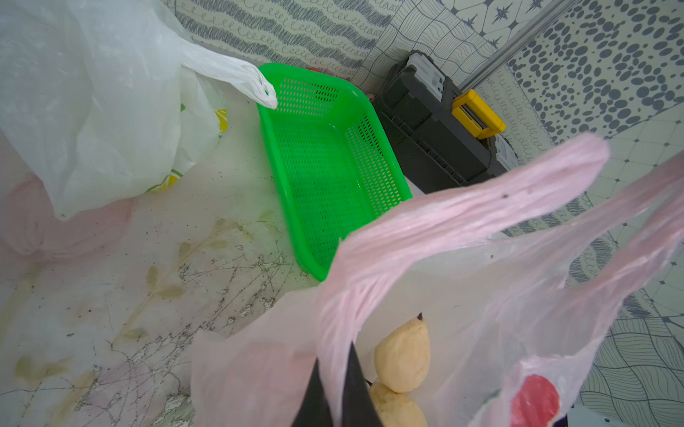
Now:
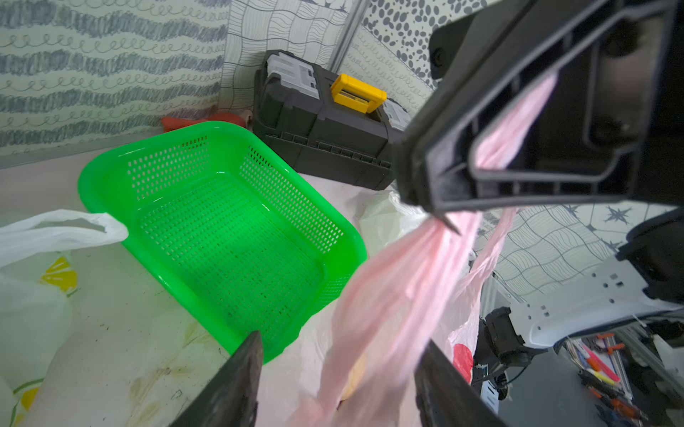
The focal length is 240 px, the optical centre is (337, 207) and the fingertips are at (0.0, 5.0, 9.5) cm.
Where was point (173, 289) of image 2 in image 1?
[280, 175]
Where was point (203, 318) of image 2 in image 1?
[290, 207]
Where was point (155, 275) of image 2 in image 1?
[272, 158]
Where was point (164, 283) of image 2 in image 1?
[276, 167]
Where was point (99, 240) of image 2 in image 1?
[262, 98]
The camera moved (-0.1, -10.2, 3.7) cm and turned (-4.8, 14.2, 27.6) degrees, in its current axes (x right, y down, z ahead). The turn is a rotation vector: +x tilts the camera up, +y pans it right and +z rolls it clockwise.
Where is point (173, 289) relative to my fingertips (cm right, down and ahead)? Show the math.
Match in image 1: (280, 175)
Lens distortion: small
With the camera's turn undone = (280, 175) rotated by (4.8, -14.2, -27.6) degrees = (198, 199)
Disparity in y = 199 - 289 = -90 px
Pixels from centre = 199 - 207 = -8 px
Depth = (focal length * move down - pixels from centre * move ahead) / disparity = (240 * (-10.2) - (-8) * 3.7) / (-90) = (-2448 - (-29.6)) / (-90) = -2418.4 / (-90) = 26.9 cm
Right of the camera ~ -18.4 cm
Down from the camera ~ 8.6 cm
From the fingertips = (right, down, depth) - fingertips = (-18.4, 8.6, 26.9) - (0.0, 5.0, 9.5) = (-18.4, 3.6, 17.4) cm
Between the fingers? no
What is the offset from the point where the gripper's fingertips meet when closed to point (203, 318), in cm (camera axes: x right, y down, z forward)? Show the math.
Match in image 1: (290, 207)
Lens distortion: small
With the camera's turn undone = (290, 207) rotated by (4.8, -14.2, -27.6) degrees = (227, 225)
Disparity in y = 225 - 318 = -93 px
Pixels from centre = 225 - 207 = 18 px
Depth = (focal length * move down - pixels from centre * move ahead) / disparity = (240 * (-10.2) - 18 * 3.7) / (-93) = (-2448 - 66.6) / (-93) = -2514.6 / (-93) = 27.0 cm
Right of the camera ~ -15.0 cm
Down from the camera ~ 11.7 cm
From the fingertips = (right, down, depth) - fingertips = (-15.0, 11.7, 27.0) - (0.0, 5.0, 9.5) = (-15.0, 6.7, 17.5) cm
Between the fingers? no
